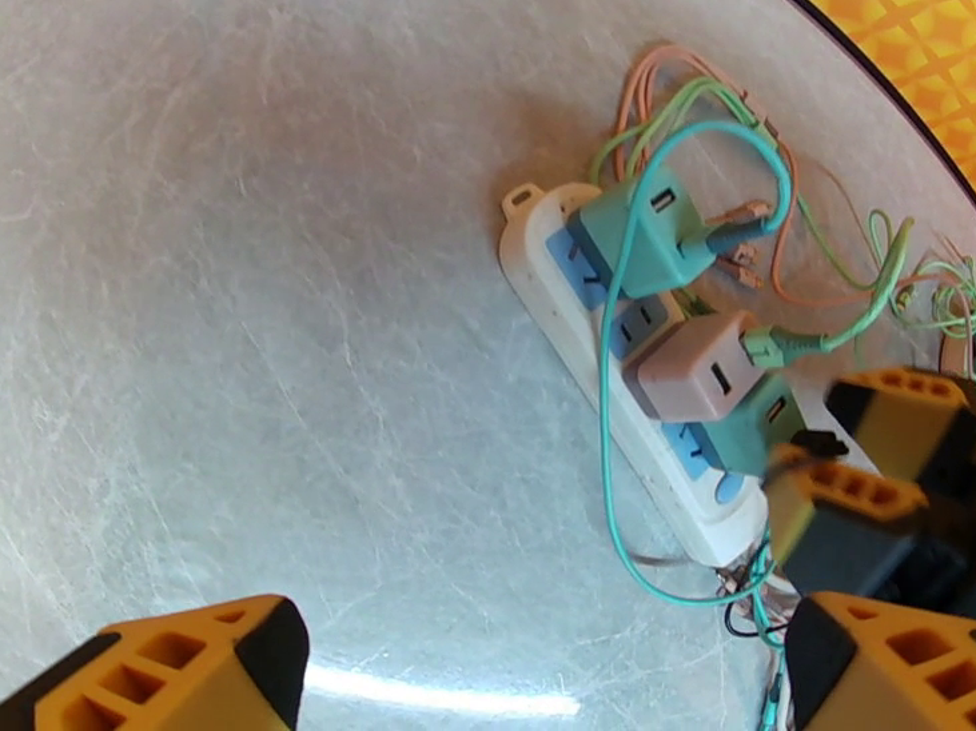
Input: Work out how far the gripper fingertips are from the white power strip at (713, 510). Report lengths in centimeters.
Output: 17 cm
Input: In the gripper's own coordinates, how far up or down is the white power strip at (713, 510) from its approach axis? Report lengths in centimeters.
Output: down by 9 cm
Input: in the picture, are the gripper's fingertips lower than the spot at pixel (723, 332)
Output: yes
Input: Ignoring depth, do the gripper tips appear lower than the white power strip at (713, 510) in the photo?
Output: yes
